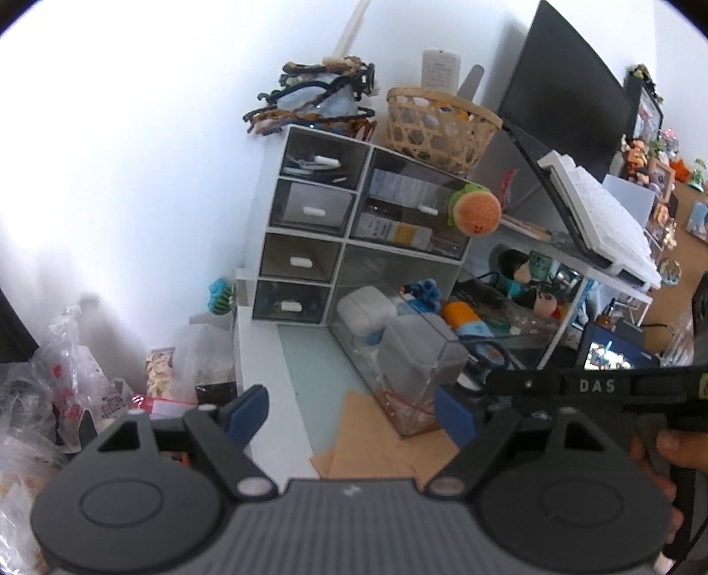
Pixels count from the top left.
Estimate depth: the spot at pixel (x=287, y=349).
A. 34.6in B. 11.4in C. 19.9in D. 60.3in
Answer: B. 11.4in
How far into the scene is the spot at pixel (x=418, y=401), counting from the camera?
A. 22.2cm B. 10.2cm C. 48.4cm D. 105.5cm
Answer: A. 22.2cm
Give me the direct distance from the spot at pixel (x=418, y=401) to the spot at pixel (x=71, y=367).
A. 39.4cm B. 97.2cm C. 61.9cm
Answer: A. 39.4cm
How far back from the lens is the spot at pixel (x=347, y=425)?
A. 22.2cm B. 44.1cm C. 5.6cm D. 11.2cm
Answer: A. 22.2cm
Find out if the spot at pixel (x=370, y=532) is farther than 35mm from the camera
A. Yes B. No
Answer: A. Yes
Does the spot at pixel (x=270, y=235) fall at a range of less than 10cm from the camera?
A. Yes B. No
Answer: B. No
